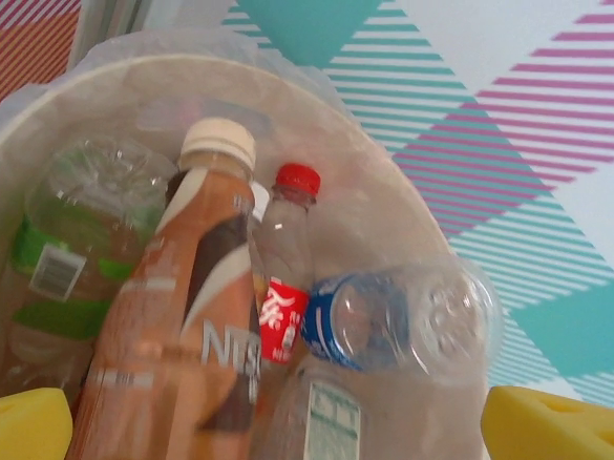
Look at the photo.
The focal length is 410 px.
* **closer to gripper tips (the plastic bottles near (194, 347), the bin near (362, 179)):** the plastic bottles
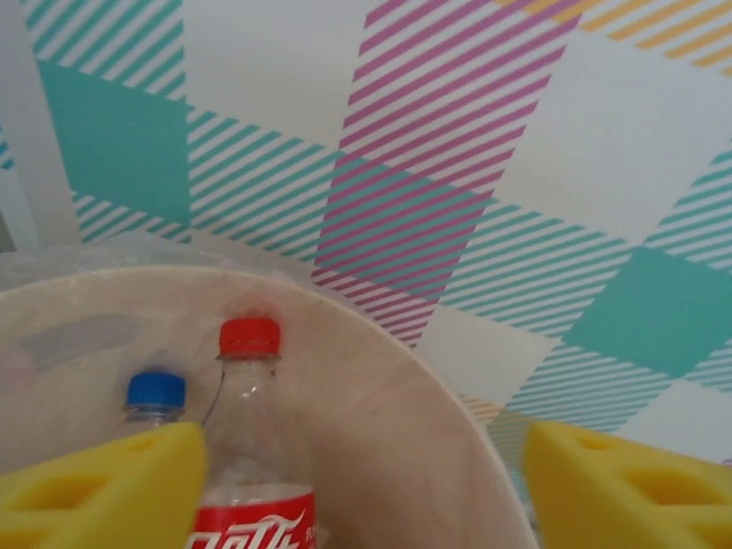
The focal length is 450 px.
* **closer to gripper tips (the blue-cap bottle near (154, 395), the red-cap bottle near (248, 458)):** the red-cap bottle
